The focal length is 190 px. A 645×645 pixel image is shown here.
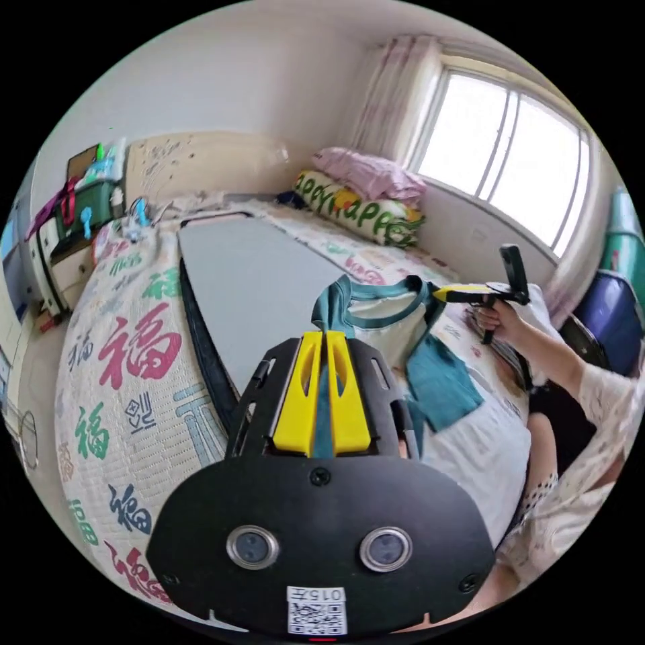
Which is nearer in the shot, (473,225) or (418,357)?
(418,357)

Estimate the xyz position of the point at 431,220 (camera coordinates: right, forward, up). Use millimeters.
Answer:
(987, 1399, 996)

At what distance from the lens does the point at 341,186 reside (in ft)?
4.291

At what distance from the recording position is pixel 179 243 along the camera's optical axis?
0.700m

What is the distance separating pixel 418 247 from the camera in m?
1.614

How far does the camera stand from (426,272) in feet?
3.800

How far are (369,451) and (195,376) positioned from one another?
0.395 m

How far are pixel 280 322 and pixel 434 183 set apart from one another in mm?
1844

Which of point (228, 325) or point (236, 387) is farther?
point (228, 325)

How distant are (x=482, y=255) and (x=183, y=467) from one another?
2.041m

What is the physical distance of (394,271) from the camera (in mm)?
966

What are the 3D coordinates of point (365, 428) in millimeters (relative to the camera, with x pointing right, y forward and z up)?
(16, 65, -37)

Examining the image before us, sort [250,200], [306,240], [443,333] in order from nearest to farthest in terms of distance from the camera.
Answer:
[443,333], [306,240], [250,200]

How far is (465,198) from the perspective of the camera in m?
1.087

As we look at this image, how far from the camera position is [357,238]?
4.168 ft

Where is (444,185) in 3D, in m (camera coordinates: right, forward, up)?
(1.108, 1.220, 1.321)

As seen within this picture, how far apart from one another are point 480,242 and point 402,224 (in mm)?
713

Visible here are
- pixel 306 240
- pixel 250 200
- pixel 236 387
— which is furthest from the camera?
pixel 250 200

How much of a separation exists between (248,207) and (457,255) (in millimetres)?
1855

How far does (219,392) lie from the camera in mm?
314

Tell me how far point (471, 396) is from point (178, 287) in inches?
37.69

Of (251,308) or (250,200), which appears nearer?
(251,308)

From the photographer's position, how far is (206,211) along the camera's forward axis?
43.78 inches
